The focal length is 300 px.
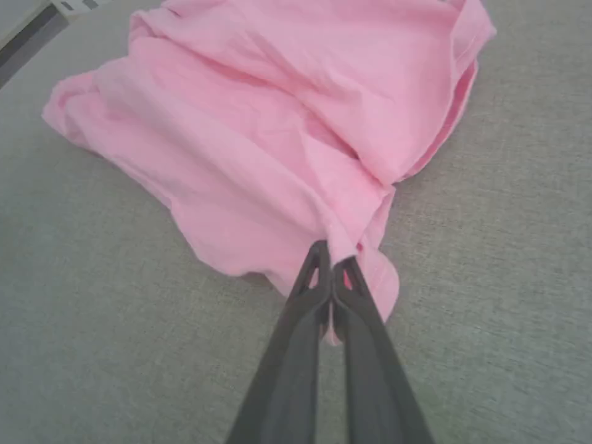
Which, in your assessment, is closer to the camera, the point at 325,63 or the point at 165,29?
the point at 325,63

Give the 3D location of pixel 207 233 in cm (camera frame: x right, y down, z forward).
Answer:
(-4.6, 0.6, 16.3)

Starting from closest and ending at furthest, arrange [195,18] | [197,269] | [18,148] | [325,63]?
[325,63], [197,269], [195,18], [18,148]

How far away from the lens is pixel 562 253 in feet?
0.421

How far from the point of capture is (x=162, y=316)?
179mm

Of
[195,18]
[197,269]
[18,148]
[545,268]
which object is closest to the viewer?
[545,268]

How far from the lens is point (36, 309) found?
213 mm

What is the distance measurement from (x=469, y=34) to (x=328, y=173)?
0.102 metres

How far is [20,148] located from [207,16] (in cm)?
24.9

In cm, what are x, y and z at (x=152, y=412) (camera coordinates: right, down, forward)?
(-7.3, 9.7, 15.8)

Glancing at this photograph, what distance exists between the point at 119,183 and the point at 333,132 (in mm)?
170

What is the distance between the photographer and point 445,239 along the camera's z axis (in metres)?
0.147

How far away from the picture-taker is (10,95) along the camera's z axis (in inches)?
15.82

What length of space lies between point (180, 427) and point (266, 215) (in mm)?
112

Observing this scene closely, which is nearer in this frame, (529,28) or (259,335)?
(259,335)

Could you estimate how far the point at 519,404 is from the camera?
0.112m

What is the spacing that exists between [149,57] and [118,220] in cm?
11.6

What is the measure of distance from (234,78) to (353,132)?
0.325 ft

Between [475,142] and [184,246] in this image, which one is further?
[184,246]

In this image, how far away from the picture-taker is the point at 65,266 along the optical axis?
0.220 meters

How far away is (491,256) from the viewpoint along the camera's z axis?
13.8cm

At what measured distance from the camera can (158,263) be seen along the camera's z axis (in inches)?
7.66

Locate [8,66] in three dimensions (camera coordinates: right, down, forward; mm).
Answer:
(-1387, -753, 1493)
